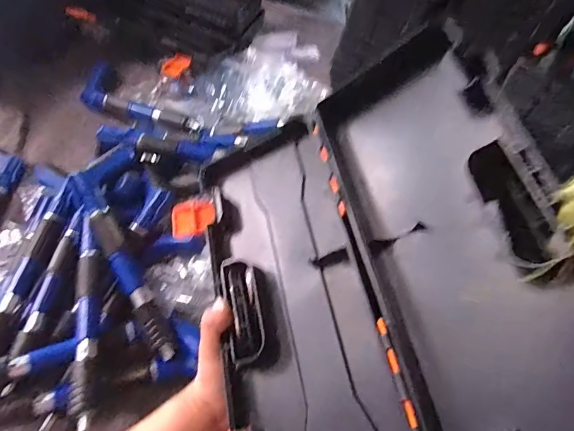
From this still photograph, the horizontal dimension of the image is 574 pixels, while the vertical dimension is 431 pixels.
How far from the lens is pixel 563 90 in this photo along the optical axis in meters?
0.528

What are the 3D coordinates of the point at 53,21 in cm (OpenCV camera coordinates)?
(-48.2, -40.1, 81.9)

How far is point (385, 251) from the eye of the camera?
34.8cm

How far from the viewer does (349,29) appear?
27.51 inches

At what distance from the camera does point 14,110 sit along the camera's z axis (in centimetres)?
77.5

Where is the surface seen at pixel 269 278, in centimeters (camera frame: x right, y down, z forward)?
(-1.7, 5.9, 37.9)

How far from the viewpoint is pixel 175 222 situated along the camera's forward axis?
1.418ft

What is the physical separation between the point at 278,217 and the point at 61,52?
720 millimetres

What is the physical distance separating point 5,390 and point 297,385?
0.416 m

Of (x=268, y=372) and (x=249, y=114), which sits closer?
(x=268, y=372)

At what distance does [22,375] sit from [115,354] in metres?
0.111

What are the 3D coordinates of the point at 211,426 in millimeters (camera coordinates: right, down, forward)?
(-67, 187, 356)

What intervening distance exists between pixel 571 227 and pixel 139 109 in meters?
0.711

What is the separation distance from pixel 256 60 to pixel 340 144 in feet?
1.742

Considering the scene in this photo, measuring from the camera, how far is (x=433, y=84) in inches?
19.18

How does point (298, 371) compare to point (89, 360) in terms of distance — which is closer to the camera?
point (298, 371)

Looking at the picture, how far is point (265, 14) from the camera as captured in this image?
98.9 centimetres

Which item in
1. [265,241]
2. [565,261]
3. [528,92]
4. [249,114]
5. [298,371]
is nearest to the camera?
[565,261]

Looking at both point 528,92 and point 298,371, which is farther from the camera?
point 528,92

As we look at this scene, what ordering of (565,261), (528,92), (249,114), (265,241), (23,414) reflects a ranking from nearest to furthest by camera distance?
(565,261)
(265,241)
(23,414)
(528,92)
(249,114)

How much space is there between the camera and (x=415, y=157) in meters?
0.520

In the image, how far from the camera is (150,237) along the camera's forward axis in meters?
0.595

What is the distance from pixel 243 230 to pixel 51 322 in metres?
0.344
